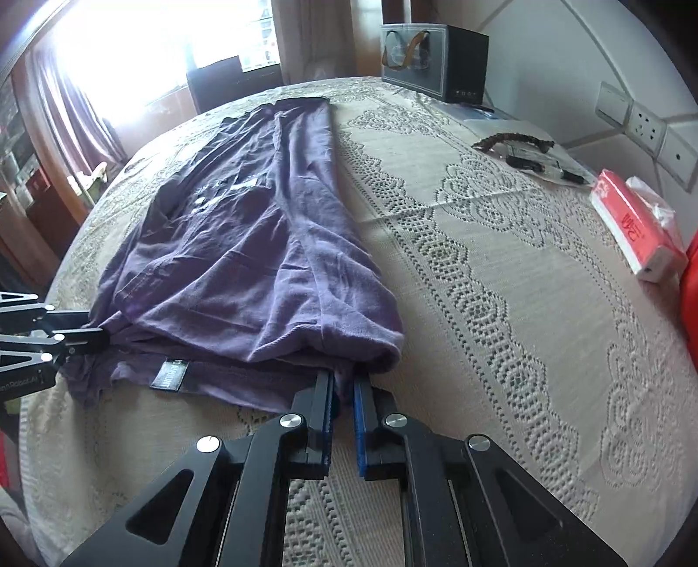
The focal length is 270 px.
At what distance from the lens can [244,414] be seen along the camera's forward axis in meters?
0.12

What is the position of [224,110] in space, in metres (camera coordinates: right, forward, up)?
(-0.329, 0.546, 0.511)

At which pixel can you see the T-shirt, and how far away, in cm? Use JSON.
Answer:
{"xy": [244, 262], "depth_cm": 15.9}

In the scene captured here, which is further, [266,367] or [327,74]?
[327,74]

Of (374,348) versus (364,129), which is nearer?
(374,348)

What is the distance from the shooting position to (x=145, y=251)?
0.618 ft

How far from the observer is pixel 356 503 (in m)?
0.09

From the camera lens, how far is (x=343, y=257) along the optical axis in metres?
0.14

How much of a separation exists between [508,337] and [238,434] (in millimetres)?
155

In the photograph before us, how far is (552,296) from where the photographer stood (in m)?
0.14

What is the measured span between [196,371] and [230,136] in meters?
0.38

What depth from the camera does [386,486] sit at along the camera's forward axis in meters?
0.10

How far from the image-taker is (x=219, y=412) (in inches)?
4.77

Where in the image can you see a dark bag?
(432,57)

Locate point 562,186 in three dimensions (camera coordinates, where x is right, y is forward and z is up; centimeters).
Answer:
(26.4, 22.2, 13.3)

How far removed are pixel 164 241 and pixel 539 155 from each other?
45.4cm

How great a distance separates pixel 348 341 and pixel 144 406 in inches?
5.36

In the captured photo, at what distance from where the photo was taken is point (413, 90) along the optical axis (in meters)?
0.47

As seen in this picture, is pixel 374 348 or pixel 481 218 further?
pixel 481 218
